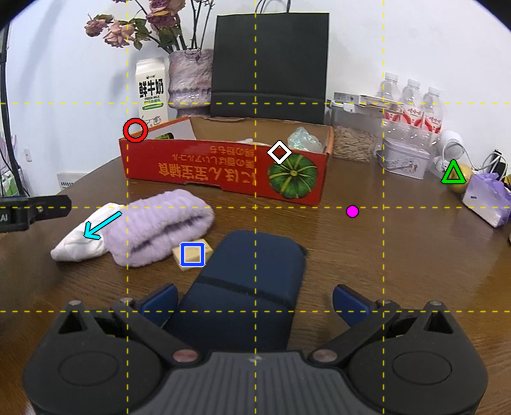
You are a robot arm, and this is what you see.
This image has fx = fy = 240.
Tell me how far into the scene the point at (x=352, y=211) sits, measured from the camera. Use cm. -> 29.1 cm
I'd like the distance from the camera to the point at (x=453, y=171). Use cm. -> 37.2 cm
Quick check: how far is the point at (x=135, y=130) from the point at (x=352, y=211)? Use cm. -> 73.0 cm
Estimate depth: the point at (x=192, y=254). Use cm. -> 19.4 cm
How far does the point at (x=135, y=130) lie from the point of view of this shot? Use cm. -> 67.8 cm
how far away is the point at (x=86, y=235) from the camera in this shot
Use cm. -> 19.2 cm
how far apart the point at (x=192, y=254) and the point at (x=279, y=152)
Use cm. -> 15.2 cm
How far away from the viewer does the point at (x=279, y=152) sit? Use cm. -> 26.3 cm
